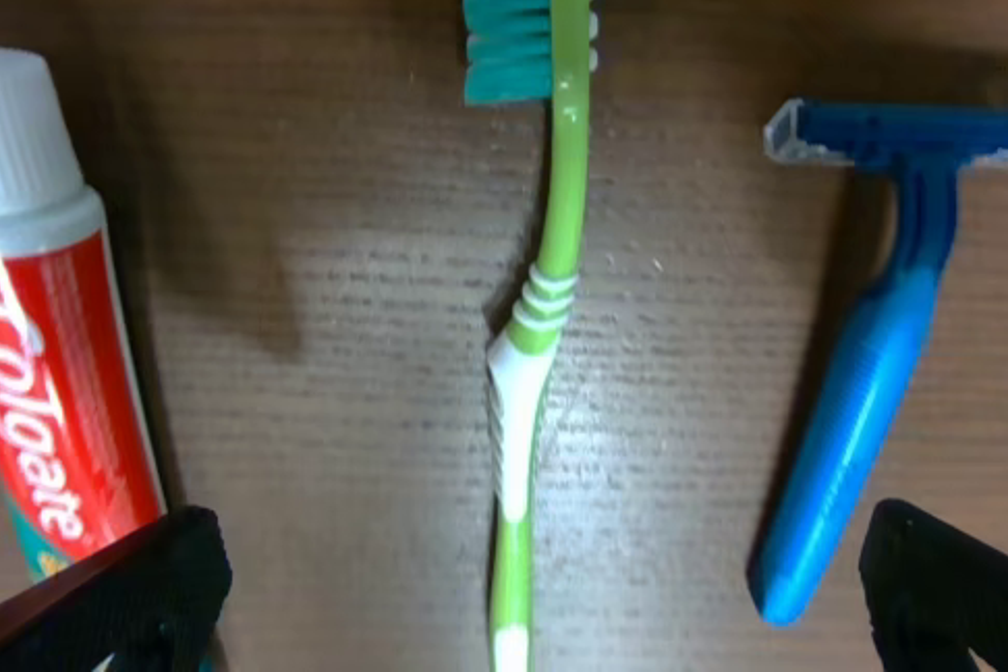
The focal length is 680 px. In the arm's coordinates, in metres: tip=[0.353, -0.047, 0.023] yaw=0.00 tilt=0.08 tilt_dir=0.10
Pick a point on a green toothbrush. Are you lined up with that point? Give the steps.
Green toothbrush: pixel (540, 320)
Spot straight below the gripper: (512, 435)
Error right in the picture ≈ 0.005 m
Error up in the picture ≈ 0.022 m
Picture right, in the arm's axes = (cos(yaw), sin(yaw)) = (cos(0.00), sin(0.00)) = (1.000, 0.000)
Picture up, in the arm's axes = (-sin(yaw), cos(yaw)) = (0.000, 1.000)
Move = error right · picture right + error up · picture up = 0.005 · (1.000, 0.000) + 0.022 · (0.000, 1.000) = (0.005, 0.022) m
Target = tip + move = (0.353, -0.047) + (0.005, 0.022) = (0.358, -0.025) m
Length of the move = √(0.005² + 0.022²) = 0.023 m
Lined up (within 0.02 m)? 0.023 ≥ 0.02, so no
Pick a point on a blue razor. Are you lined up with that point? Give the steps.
Blue razor: pixel (872, 403)
Spot straight below the gripper: (512, 435)
Error right in the picture ≈ 0.060 m
Error up in the picture ≈ 0.009 m
Picture right, in the arm's axes = (cos(yaw), sin(yaw)) = (cos(0.00), sin(0.00)) = (1.000, 0.000)
Picture up, in the arm's axes = (-sin(yaw), cos(yaw)) = (0.000, 1.000)
Move = error right · picture right + error up · picture up = 0.060 · (1.000, 0.000) + 0.009 · (0.000, 1.000) = (0.060, 0.009) m
Target = tip + move = (0.353, -0.047) + (0.060, 0.009) = (0.413, -0.038) m
Length of the move = √(0.060² + 0.009²) = 0.061 m
Lined up (within 0.02 m)? 0.061 ≥ 0.02, so no
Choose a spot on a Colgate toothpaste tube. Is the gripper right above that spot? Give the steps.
Colgate toothpaste tube: pixel (19, 320)
Spot straight below the gripper: (512, 435)
Error right in the picture ≈ -0.067 m
Error up in the picture ≈ 0.029 m
Picture right, in the arm's axes = (cos(yaw), sin(yaw)) = (cos(0.00), sin(0.00)) = (1.000, 0.000)
Picture up, in the arm's axes = (-sin(yaw), cos(yaw)) = (0.000, 1.000)
Move = error right · picture right + error up · picture up = -0.067 · (1.000, 0.000) + 0.029 · (0.000, 1.000) = (-0.067, 0.029) m
Target = tip + move = (0.353, -0.047) + (-0.067, 0.029) = (0.286, -0.018) m
Length of the move = √((-0.067)² + 0.029²) = 0.073 m
Lined up (within 0.02 m)? 0.073 ≥ 0.02, so no
